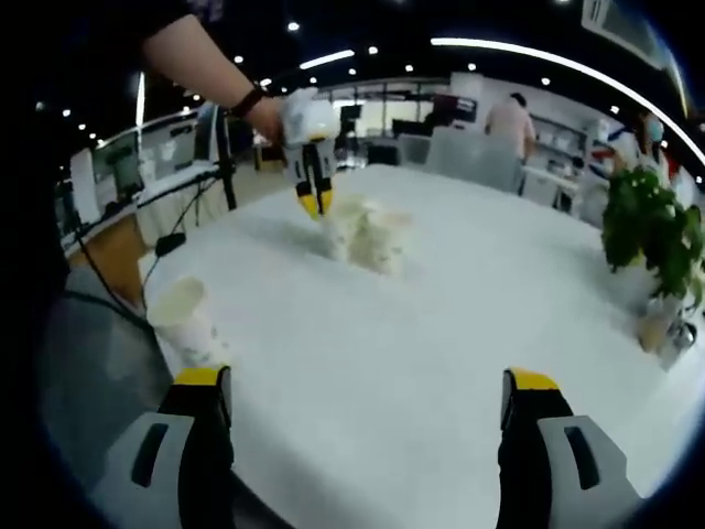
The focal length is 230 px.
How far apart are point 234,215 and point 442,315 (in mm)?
617

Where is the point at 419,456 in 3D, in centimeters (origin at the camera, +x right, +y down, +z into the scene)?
(4.7, 15.9, 14.6)

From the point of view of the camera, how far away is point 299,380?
0.694ft

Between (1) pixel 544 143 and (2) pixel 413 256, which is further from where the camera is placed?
(1) pixel 544 143

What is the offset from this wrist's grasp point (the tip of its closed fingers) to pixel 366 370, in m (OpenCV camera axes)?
(-0.008, 0.050, 0.097)

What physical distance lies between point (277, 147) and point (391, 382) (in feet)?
1.118

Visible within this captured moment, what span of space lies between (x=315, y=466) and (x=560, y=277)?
0.515m

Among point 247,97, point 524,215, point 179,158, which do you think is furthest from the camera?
point 179,158

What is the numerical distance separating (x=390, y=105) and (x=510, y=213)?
5.241 meters

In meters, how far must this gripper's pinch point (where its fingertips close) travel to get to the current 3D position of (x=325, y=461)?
0.115

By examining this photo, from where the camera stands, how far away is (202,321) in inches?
6.68

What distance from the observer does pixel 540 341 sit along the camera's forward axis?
0.779ft

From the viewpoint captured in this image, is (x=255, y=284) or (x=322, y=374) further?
(x=255, y=284)

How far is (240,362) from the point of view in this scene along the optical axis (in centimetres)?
22.3

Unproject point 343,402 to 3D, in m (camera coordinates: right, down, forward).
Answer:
(-0.019, 0.126, 0.194)

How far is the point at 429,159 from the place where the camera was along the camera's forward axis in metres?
1.061

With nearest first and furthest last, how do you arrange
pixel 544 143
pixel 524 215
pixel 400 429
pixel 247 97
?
pixel 400 429 → pixel 247 97 → pixel 524 215 → pixel 544 143

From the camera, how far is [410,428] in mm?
170

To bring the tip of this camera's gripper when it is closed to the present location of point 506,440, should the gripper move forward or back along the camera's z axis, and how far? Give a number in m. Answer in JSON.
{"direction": "back", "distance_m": 0.074}

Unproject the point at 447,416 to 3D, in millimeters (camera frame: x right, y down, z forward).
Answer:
(79, 138, 177)

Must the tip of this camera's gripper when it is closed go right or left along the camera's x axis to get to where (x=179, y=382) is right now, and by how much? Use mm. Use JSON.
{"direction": "left", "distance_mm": 90}

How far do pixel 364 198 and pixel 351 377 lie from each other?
31.7 centimetres

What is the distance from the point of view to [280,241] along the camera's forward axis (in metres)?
0.456

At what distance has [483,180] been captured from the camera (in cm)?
95.0

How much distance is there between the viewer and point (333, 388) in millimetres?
207

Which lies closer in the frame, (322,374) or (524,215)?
(322,374)

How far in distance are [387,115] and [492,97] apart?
8.126ft
